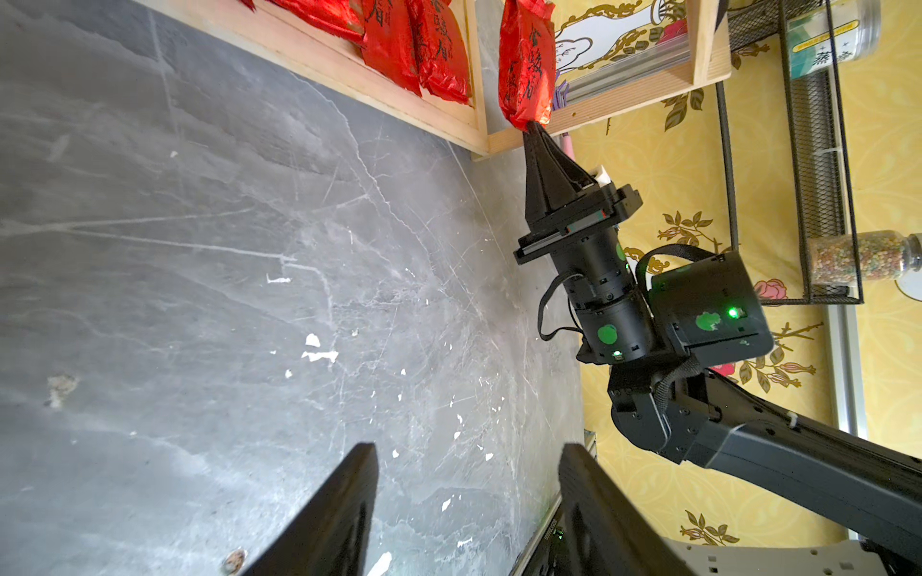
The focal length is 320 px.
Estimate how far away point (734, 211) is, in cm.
55.9
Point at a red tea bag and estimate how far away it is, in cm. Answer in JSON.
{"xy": [389, 53], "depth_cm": 21.5}
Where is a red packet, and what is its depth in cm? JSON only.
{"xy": [526, 30], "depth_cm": 25.0}
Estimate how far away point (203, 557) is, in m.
0.15
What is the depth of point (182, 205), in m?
0.15
